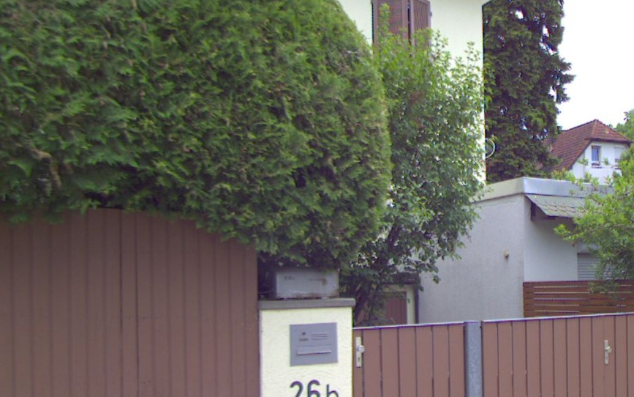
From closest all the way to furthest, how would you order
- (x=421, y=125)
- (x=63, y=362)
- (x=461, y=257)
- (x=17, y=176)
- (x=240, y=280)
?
(x=17, y=176), (x=63, y=362), (x=240, y=280), (x=421, y=125), (x=461, y=257)

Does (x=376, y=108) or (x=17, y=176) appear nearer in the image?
(x=17, y=176)

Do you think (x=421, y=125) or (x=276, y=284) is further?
(x=421, y=125)

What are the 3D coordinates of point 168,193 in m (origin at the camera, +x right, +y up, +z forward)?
(-0.91, 0.02, 4.74)

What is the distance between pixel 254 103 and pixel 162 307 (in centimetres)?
141

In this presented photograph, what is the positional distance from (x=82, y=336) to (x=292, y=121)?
6.16 feet

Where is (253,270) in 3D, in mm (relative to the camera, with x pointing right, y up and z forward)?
(-461, -519, 5469)

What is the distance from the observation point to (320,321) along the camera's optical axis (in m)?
5.24

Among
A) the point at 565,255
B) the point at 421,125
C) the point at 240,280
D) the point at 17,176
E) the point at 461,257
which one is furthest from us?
the point at 461,257

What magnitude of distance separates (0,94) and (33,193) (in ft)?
2.03

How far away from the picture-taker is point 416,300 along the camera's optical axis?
1207 centimetres

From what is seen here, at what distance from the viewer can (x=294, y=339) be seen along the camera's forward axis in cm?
515

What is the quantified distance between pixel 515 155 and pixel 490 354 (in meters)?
24.2

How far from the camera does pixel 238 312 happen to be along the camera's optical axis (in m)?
5.01

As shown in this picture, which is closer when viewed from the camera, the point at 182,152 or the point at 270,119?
the point at 182,152

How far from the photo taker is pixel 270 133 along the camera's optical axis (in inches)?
190

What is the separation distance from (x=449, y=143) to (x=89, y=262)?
14.3ft

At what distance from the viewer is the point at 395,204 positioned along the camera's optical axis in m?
7.42

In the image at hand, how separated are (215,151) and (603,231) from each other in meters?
5.73

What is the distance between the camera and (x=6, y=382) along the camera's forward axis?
4544mm

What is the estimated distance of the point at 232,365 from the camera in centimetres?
498

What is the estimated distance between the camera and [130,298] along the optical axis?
4.85 metres

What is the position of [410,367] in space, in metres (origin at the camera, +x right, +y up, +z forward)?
(0.74, -1.28, 5.60)
